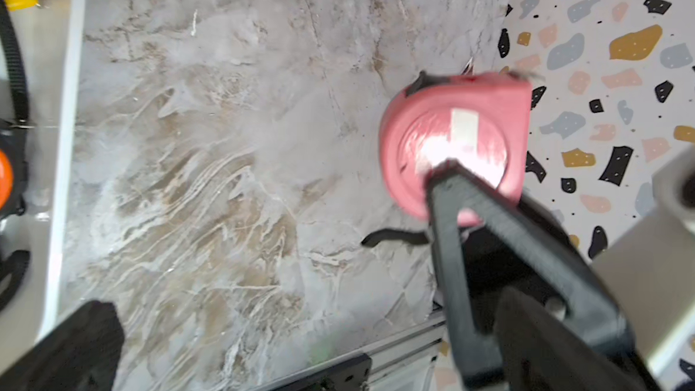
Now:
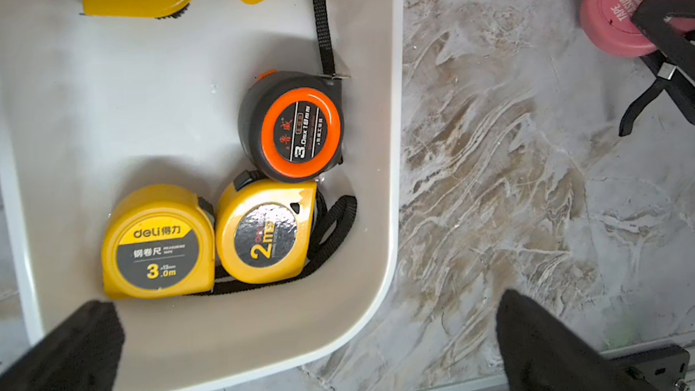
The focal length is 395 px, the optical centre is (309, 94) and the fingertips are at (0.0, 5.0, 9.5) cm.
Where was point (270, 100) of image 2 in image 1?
out of view
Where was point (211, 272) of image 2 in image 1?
out of view
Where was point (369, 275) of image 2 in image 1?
[23, 338]
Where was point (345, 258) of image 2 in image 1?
[6, 320]
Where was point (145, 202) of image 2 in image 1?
out of view
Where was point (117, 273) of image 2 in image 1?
out of view
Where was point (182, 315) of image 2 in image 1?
out of view
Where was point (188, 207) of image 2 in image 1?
out of view
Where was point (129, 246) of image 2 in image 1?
out of view
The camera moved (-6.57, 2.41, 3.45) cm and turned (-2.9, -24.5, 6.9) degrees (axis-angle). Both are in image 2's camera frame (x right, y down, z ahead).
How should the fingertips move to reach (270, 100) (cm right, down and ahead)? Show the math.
In image 1: out of view, so can't triangulate
Depth by eye ~ 19.7 cm
Right of the camera = (x - centre x) * depth / focal length = (270 - 309) * 19.7 / 395 = -1.9 cm
Down from the camera = (y - centre y) * depth / focal length = (100 - 94) * 19.7 / 395 = 0.3 cm
From the fingertips = (right, down, depth) - fingertips = (-1.9, 0.3, 19.7) - (0.0, 5.0, 9.5) = (-1.9, -4.7, 10.2) cm
Between the fingers? no
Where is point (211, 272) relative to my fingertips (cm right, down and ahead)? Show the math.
In image 1: out of view, so can't triangulate
Depth by eye ~ 21.5 cm
Right of the camera ~ -5.3 cm
Down from the camera ~ 9.0 cm
From the fingertips = (right, down, depth) - fingertips = (-5.3, 9.0, 21.5) - (0.0, 5.0, 9.5) = (-5.3, 4.0, 12.0) cm
Between the fingers? no
